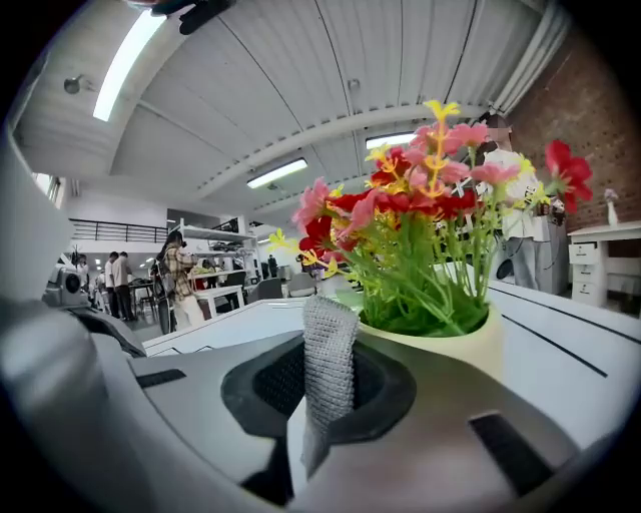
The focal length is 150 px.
Prompt: In this picture, how far from the camera is point [237, 144] in meters? Just the number.
Response: 1.9

Prompt: In this image, which is closer: point [378, 127] or point [379, 121]?
Response: point [379, 121]

Prompt: I'm wondering how far point [241, 135] is from point [301, 139]. Give it in meters. Just the number.
Response: 0.9

Prompt: Point [307, 169] — depth in meters? Just the number.
Response: 3.1

Prompt: Can you tell how far point [272, 128] is from the camera in meters? Just the number.
Response: 1.8

